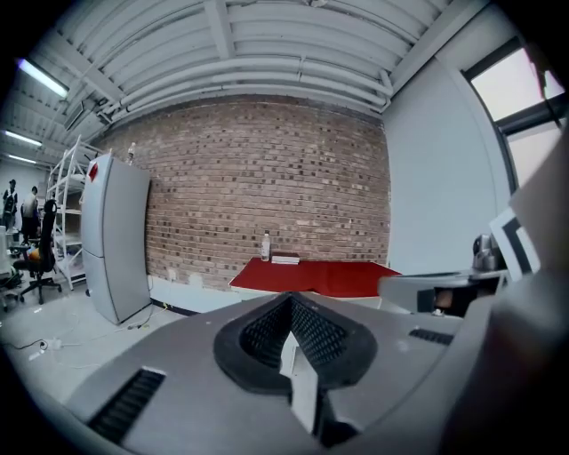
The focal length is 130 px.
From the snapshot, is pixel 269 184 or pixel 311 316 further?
pixel 269 184

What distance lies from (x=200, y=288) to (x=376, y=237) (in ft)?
6.19

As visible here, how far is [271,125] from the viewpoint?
1171mm

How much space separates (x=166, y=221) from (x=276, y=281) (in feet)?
4.26

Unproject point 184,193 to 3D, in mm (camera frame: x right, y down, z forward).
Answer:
(-1001, -328, 1127)

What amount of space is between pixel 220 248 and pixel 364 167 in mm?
1668

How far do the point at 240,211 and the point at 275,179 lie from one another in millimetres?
433

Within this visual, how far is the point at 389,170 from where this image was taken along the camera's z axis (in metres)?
1.27

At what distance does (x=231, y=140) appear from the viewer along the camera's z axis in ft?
3.77

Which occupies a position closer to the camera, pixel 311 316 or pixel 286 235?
pixel 311 316

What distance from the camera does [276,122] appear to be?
117.3 cm

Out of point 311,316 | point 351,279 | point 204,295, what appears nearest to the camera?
point 311,316

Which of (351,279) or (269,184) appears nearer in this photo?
(351,279)

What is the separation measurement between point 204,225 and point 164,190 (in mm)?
623

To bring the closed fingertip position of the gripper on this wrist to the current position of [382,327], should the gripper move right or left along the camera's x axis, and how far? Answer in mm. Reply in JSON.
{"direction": "right", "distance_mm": 41}

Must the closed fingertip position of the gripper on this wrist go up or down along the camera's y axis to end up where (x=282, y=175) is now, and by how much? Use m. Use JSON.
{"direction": "up", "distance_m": 0.521}

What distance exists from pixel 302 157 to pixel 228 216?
0.89 metres

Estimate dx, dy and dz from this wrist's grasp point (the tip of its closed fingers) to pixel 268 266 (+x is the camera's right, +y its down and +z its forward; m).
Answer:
(-0.130, 0.233, 0.831)

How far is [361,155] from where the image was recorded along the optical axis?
1.24 metres

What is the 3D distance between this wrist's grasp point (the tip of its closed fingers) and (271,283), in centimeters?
60.4

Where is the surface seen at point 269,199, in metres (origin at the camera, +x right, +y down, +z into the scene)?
(-0.144, -0.242, 1.184)

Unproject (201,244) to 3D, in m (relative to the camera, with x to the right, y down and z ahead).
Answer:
(-0.801, 0.175, 1.150)

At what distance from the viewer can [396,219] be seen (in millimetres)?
1202

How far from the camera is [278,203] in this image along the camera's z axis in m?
1.19

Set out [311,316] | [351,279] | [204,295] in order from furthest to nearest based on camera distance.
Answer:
[204,295], [351,279], [311,316]

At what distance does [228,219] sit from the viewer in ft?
3.81

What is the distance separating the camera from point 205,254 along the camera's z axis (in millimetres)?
1154
